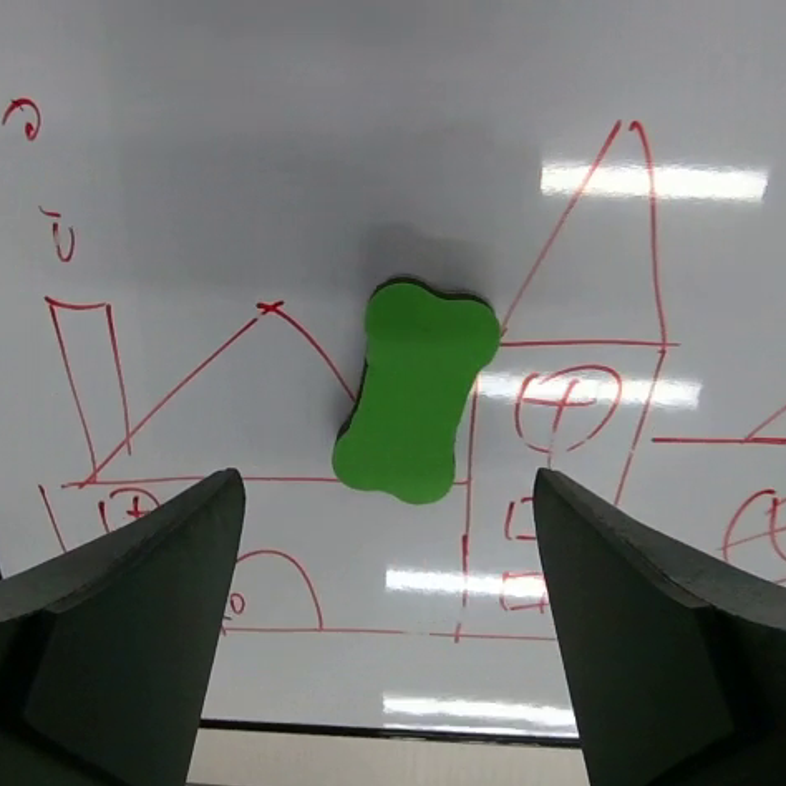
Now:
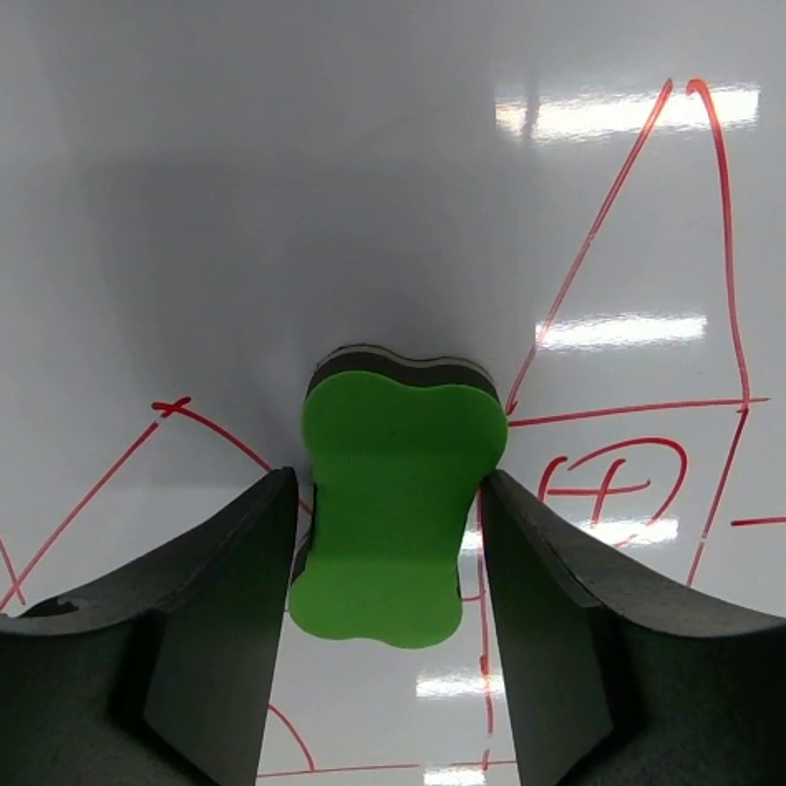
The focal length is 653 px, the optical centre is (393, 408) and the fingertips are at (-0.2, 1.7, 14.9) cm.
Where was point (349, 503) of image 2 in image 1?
[387, 379]
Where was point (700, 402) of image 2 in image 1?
[632, 341]
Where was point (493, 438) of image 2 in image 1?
[490, 343]
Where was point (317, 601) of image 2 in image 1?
[353, 458]
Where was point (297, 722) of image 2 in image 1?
[315, 578]
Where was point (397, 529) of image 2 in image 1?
[414, 403]
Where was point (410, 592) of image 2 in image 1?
[417, 453]
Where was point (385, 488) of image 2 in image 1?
[411, 371]
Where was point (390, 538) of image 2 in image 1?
[409, 408]
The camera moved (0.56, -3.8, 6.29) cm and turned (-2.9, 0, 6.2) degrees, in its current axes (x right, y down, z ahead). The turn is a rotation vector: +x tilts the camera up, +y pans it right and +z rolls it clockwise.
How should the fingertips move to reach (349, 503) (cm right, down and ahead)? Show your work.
Same point in image 1: (387, 379)
Lens distortion: small
With the camera's turn undone = (387, 379) rotated by (2.9, 0, -6.2) degrees = (382, 347)
Shift in y = 347 - 503 = -156 px
Pixels from centre = 347 - 408 = -61 px
Depth = (focal length × move down - pixels from centre × move ahead) / shift = (653 × (-3.8) - (-61) × 6.29) / (-156) = (-2481.4 - (-383.69)) / (-156) = -2097.71 / (-156) = 13.4 cm
Right of the camera = (x - centre x) × depth / focal length = (349 - 393) × 13.4 / 653 = -0.9 cm
Down from the camera = (y - centre y) × depth / focal length = (503 - 408) × 13.4 / 653 = 1.9 cm
From the fingertips = (right, down, depth) - fingertips = (-0.9, 1.9, 13.4) - (-0.2, 1.7, 14.9) = (-0.7, 0.2, -1.5) cm
Is that point where the fingertips would close? yes
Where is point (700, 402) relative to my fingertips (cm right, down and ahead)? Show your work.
Same point in image 1: (632, 341)
Lens distortion: small
With the camera's turn undone = (632, 341) rotated by (2.9, 0, -6.2) degrees = (623, 282)
Shift in y = 282 - 402 = -120 px
Pixels from centre = 282 - 408 = -126 px
Depth = (focal length × move down - pixels from centre × move ahead) / shift = (653 × (-3.8) - (-126) × 6.29) / (-120) = (-2481.4 - (-792.54)) / (-120) = -1688.86 / (-120) = 14.1 cm
Right of the camera = (x - centre x) × depth / focal length = (700 - 393) × 14.1 / 653 = 6.6 cm
Down from the camera = (y - centre y) × depth / focal length = (402 - 408) × 14.1 / 653 = -0.1 cm
From the fingertips = (right, down, depth) - fingertips = (6.6, -0.1, 14.1) - (-0.2, 1.7, 14.9) = (6.8, -1.8, -0.8) cm
Is that point where the fingertips would close? no
